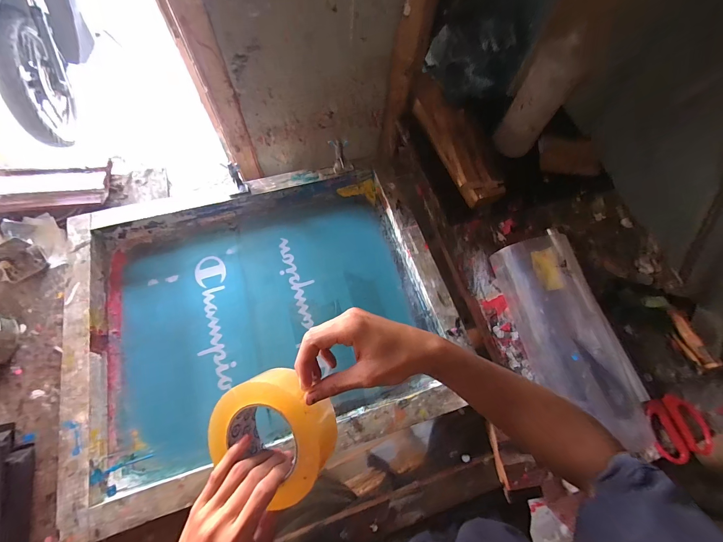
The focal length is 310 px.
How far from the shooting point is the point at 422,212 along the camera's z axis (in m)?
0.631

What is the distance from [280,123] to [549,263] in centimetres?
57.3

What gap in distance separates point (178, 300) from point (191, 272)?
0.053 meters

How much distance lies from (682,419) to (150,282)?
34.10 inches

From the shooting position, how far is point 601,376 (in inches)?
19.46

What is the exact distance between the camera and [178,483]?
39.2cm

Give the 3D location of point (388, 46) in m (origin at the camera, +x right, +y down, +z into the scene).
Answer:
(0.047, -0.394, 0.548)

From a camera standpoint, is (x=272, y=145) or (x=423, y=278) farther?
(x=272, y=145)

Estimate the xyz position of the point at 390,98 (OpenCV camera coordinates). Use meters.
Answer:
(0.059, -0.357, 0.646)

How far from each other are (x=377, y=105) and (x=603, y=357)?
0.618 m

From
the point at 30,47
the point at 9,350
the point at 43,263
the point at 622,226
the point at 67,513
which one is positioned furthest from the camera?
the point at 30,47

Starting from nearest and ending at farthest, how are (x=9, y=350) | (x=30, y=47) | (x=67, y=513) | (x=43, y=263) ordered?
(x=67, y=513)
(x=9, y=350)
(x=43, y=263)
(x=30, y=47)

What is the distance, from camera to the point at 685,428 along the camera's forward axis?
1.541 ft

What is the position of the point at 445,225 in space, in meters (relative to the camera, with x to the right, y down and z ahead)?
(0.163, -0.088, 0.610)

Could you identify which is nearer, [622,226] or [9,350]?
[9,350]

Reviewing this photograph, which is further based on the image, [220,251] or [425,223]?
[425,223]

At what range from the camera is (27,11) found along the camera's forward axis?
1.087 metres

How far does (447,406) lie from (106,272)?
0.597 meters

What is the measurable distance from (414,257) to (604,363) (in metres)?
0.343

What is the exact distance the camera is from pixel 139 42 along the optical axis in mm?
1760

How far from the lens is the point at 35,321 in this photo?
0.499 meters

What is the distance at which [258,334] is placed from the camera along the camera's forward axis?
1.679ft

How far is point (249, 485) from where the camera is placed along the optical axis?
0.957 feet
